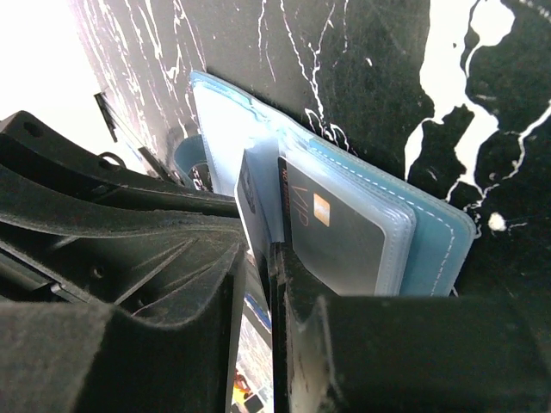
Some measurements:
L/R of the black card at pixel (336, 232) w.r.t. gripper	Right
